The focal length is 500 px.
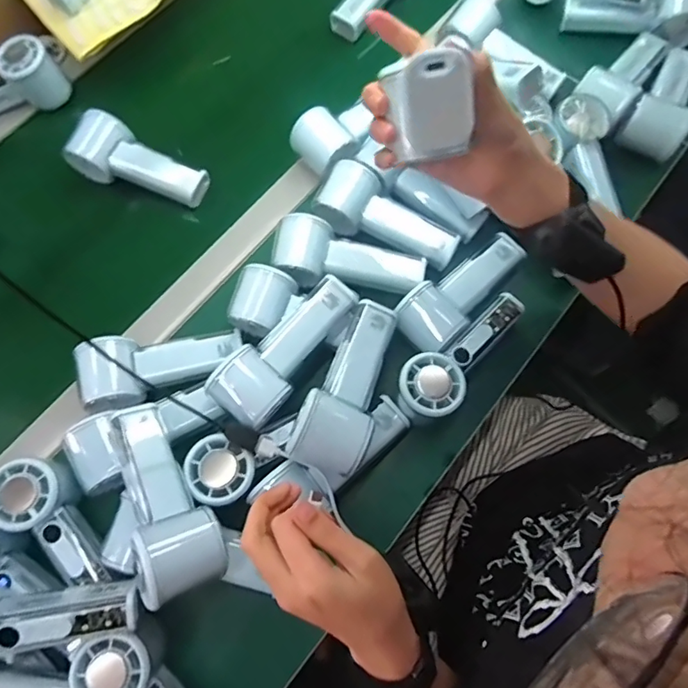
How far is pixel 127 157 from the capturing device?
54.7 centimetres

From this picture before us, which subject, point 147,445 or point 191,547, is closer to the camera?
point 191,547

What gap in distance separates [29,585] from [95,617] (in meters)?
0.088

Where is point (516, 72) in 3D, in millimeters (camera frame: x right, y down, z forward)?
(173, -272, 499)

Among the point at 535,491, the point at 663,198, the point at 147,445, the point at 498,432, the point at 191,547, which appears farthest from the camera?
the point at 663,198

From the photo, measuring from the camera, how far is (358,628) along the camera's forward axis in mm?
309

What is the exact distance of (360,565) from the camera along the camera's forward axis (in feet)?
1.018

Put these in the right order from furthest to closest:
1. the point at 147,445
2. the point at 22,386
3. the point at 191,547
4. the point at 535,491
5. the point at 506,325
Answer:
the point at 22,386
the point at 535,491
the point at 506,325
the point at 147,445
the point at 191,547

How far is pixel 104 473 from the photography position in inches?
16.91

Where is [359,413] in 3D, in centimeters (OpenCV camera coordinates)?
(1.2, 5.8, 41.3)

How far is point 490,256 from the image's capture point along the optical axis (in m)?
0.519

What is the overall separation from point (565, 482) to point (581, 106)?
0.397m

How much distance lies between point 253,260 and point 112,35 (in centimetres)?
34.1

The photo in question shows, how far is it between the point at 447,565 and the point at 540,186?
411 millimetres

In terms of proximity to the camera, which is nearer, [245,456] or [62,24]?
[245,456]

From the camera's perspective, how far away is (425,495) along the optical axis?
46.5 centimetres

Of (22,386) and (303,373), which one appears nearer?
(303,373)

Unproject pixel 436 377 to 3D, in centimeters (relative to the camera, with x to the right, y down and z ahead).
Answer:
(8.1, 2.9, 43.4)

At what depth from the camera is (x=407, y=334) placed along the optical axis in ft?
1.580

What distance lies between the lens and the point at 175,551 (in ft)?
1.157

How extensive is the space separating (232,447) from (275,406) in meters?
0.050

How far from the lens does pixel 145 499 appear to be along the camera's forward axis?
38.7 cm

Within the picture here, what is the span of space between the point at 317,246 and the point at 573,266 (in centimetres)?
23.4
